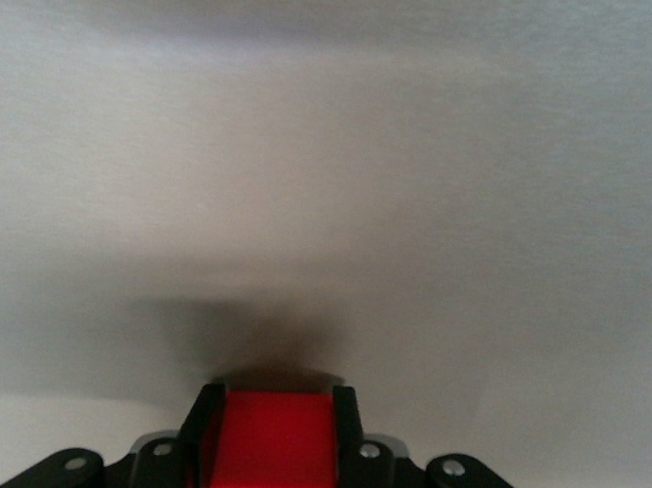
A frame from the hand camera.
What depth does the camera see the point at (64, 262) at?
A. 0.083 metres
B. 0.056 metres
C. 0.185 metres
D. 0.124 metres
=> D. 0.124 metres
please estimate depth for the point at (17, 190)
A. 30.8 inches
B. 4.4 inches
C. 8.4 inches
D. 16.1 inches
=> B. 4.4 inches
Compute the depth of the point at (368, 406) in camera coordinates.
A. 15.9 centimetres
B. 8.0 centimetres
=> A. 15.9 centimetres
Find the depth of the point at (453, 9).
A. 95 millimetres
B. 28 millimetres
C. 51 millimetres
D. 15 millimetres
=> A. 95 millimetres
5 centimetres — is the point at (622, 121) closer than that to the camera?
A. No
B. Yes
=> A. No
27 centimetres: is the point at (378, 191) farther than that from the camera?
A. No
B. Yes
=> A. No
